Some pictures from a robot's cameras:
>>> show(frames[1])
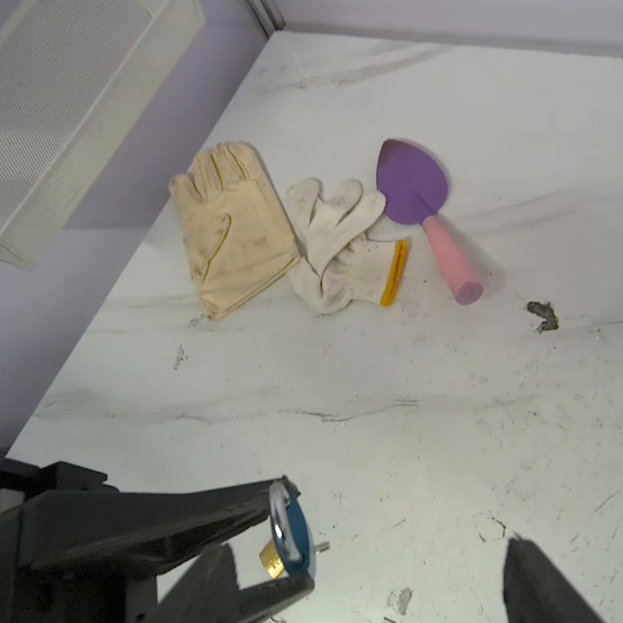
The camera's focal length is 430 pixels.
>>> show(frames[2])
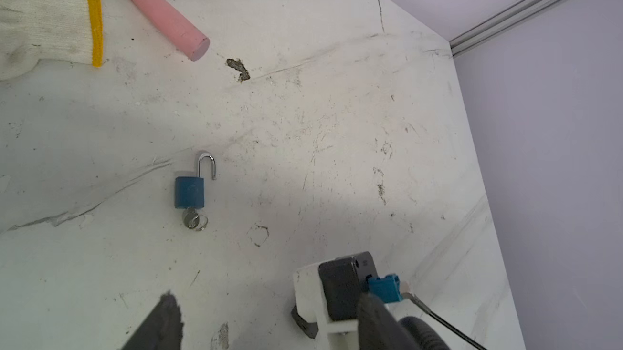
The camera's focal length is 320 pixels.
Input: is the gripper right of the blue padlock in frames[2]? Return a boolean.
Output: true
